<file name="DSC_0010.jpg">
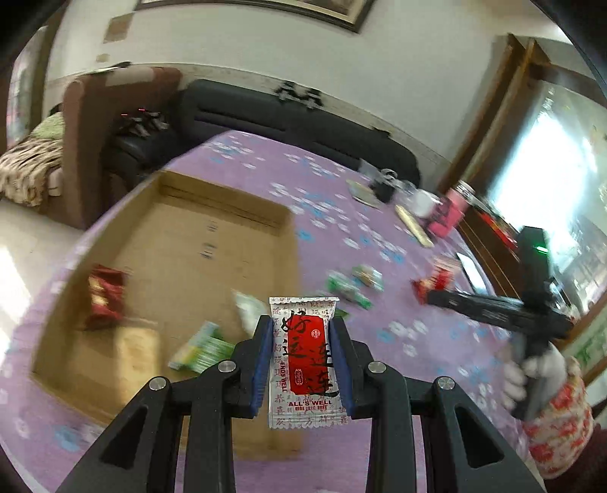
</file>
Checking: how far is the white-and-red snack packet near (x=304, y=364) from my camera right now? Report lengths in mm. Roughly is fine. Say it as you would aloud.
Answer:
one hundred five millimetres
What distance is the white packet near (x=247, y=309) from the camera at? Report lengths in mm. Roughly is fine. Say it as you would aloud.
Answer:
two hundred millimetres
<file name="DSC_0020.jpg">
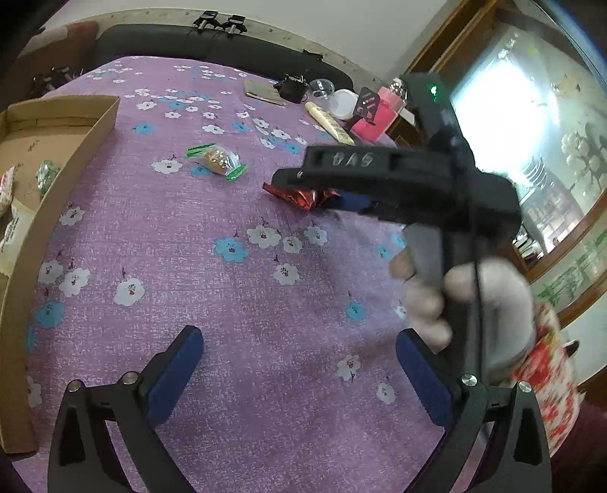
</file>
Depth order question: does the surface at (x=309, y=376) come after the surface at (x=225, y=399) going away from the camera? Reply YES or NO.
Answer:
YES
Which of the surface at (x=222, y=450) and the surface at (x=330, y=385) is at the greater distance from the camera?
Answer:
the surface at (x=330, y=385)
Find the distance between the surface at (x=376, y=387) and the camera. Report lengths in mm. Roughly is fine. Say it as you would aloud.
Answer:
one hundred forty-two millimetres
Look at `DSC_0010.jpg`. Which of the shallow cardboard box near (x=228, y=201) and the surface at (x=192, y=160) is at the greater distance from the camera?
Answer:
the surface at (x=192, y=160)
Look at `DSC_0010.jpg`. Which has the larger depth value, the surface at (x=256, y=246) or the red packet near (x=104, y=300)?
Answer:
the surface at (x=256, y=246)
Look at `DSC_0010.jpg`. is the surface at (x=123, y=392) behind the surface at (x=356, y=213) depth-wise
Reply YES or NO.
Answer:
NO
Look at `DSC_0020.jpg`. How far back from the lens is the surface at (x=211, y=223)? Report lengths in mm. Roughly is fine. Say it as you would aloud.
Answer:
one hundred fifty-nine millimetres
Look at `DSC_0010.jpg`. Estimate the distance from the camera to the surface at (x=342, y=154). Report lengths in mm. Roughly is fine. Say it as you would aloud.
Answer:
one thousand four hundred seven millimetres
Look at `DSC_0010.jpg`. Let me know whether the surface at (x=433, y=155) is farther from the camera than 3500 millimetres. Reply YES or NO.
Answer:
NO
